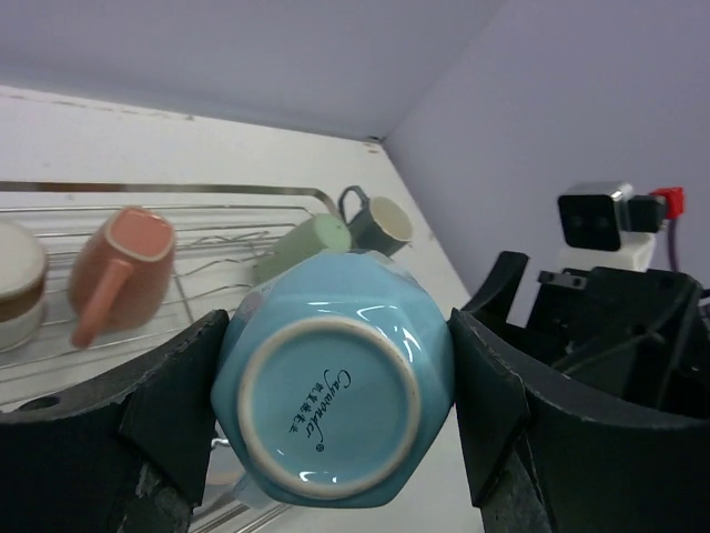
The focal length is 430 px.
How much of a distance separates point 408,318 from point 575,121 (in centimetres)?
77.3

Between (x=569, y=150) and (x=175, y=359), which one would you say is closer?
(x=175, y=359)

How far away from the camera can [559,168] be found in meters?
0.775

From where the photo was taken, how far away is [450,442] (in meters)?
0.614

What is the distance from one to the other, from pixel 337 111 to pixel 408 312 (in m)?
0.800

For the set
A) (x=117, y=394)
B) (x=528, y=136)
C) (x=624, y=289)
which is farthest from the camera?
(x=528, y=136)

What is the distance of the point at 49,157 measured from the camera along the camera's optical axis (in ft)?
1.558

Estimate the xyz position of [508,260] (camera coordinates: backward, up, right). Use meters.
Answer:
(-0.314, 0.007, 0.107)

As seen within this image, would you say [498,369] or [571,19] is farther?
[571,19]

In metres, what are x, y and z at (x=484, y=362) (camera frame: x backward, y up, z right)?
(-0.110, -0.023, 0.031)

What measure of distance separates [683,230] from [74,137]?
2.817ft

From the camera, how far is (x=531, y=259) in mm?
823

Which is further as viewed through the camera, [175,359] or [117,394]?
[175,359]

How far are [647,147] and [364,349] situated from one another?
762mm

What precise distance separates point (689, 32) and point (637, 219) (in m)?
0.578

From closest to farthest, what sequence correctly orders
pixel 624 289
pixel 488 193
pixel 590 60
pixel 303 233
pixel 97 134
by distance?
pixel 624 289, pixel 303 233, pixel 97 134, pixel 590 60, pixel 488 193

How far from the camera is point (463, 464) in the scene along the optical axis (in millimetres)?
604

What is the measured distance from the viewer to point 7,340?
13.03 inches

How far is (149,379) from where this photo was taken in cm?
9.1

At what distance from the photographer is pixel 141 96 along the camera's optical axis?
0.616m

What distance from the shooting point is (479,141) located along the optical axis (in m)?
0.873

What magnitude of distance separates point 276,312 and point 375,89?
2.690ft

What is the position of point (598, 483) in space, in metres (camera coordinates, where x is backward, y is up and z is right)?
(-0.063, -0.032, 0.035)
